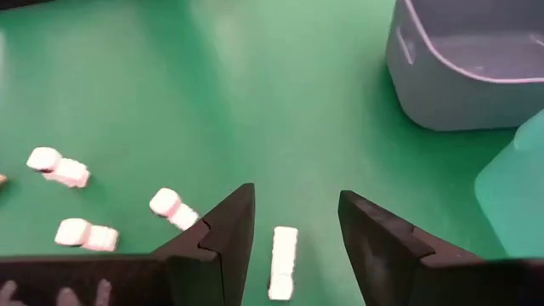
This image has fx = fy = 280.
(1) Which side border of the image, left or right, has less space between it and the teal bin at [511, 178]?
Solution: right
(2) Measuring sideways from the grey bin at [465, 43], which edge of the frame, left or right, could a ruler reach only in the longest distance?
Solution: left
(3) With the gripper at the image centre, which of its sides is less likely to bump the grey bin at [465, 43], right or left?
Solution: left
